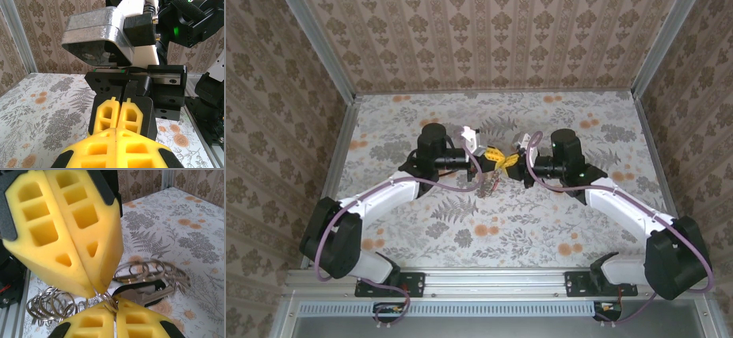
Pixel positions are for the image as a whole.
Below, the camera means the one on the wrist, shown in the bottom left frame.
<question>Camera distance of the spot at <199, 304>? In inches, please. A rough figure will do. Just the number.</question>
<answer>11</answer>
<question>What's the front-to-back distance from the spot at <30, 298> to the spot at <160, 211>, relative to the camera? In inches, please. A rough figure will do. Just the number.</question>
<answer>7</answer>
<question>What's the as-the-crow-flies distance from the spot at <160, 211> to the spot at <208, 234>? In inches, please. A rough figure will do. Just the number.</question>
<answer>8</answer>
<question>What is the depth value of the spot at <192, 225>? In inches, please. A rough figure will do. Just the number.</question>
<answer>18</answer>
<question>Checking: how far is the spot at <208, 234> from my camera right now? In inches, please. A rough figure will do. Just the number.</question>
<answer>16</answer>
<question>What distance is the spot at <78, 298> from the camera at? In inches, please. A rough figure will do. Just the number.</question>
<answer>14</answer>
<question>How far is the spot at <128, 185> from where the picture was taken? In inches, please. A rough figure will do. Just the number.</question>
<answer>28</answer>
